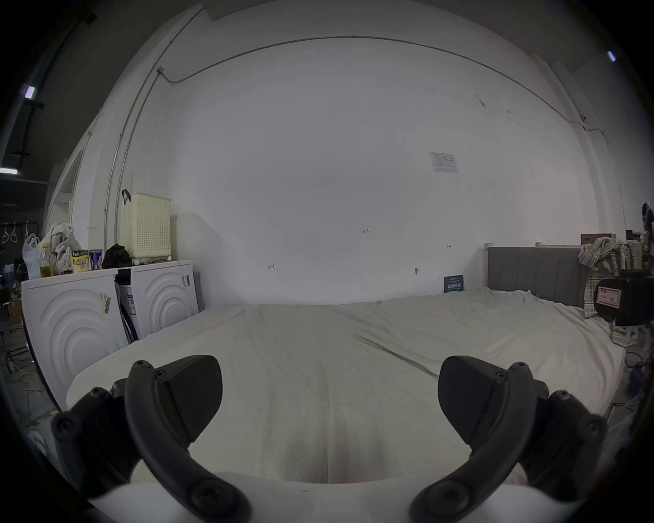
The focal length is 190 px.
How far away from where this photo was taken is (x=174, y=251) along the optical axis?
4.312ft

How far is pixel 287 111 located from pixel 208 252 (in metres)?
1.25

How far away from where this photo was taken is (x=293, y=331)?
76.5 centimetres

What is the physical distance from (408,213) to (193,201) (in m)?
1.65

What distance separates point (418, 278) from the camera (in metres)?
1.23

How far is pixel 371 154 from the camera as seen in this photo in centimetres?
119.9

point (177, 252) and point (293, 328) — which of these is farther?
point (177, 252)

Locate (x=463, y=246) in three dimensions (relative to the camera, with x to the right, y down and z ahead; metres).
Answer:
(0.991, -0.112, 1.196)

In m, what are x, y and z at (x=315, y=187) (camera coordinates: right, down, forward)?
(-0.079, -0.500, 1.233)

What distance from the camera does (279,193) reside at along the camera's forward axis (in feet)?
4.10

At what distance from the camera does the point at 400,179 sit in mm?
1199

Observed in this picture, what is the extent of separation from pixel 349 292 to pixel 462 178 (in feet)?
4.01

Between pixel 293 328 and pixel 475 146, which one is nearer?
pixel 293 328

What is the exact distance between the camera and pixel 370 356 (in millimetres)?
540

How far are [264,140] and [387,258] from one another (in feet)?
4.07

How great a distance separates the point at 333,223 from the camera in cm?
124.1

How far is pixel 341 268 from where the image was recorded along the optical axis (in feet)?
4.11

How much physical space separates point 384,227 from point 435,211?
0.40m

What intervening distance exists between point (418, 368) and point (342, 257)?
878mm

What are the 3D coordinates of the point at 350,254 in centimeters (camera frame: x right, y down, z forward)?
(14.7, -5.0, 124.4)

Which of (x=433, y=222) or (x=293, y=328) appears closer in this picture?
(x=293, y=328)
